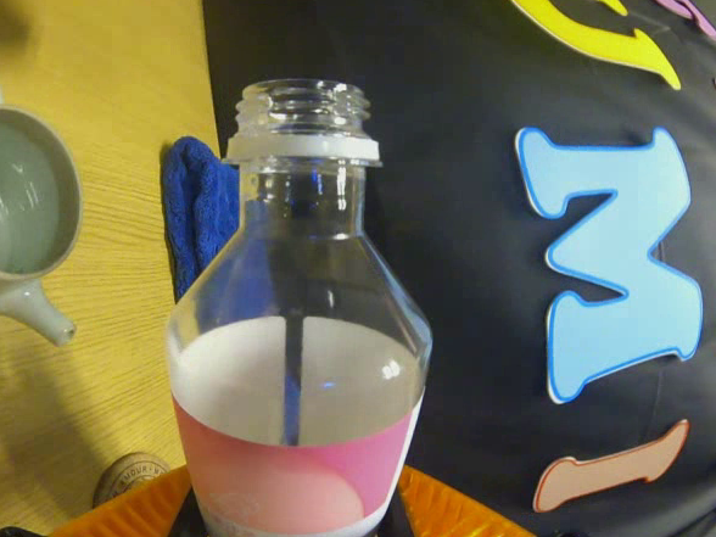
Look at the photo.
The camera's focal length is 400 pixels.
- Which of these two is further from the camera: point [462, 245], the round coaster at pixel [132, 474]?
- Point [462, 245]
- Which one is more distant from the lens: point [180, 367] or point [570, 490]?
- Point [570, 490]
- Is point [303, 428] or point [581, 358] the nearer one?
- Point [303, 428]
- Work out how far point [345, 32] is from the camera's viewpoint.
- 38.6 cm
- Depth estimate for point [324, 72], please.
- 39.0 cm
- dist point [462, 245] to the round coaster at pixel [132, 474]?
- 36.8 cm
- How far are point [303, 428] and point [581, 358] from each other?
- 45.3 cm
